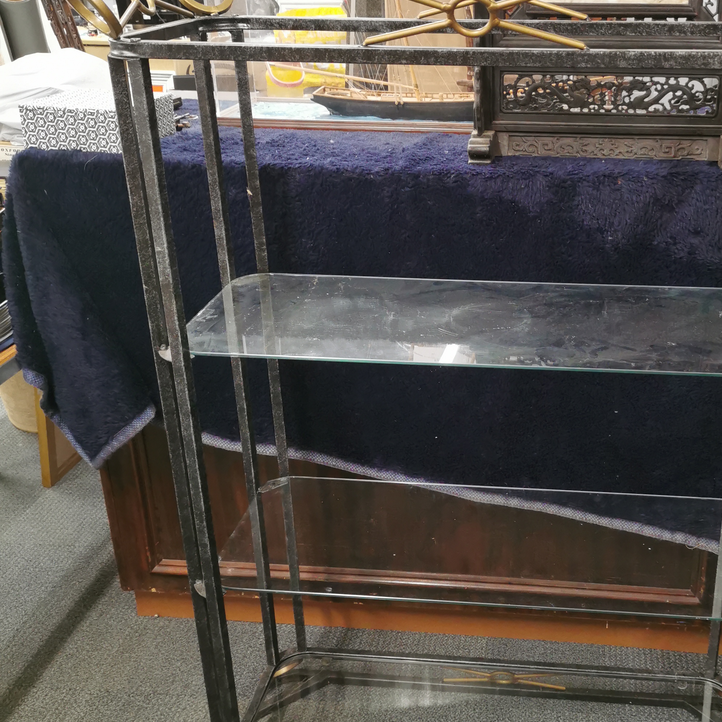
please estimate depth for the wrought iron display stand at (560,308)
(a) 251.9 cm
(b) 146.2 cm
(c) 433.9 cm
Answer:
a
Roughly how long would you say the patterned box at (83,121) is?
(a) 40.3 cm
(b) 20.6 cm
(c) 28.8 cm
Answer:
c
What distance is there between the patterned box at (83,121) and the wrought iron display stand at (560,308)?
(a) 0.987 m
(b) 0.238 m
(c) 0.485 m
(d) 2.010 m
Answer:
a
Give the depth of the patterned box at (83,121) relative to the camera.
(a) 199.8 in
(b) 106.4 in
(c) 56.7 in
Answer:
b
